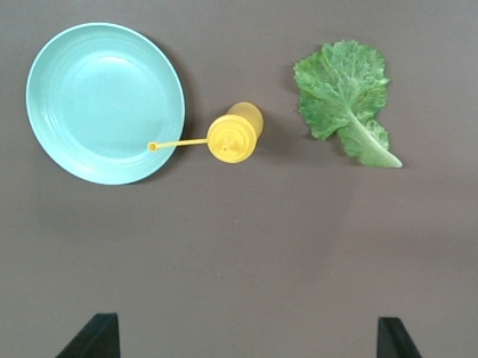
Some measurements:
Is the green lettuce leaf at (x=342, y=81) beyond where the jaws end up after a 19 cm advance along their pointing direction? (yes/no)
Yes.

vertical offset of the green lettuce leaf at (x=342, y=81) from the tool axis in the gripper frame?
11.8 cm up.

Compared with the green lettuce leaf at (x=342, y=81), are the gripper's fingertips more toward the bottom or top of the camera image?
Bottom.

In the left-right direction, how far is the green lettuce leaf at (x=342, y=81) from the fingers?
8.9 cm right.

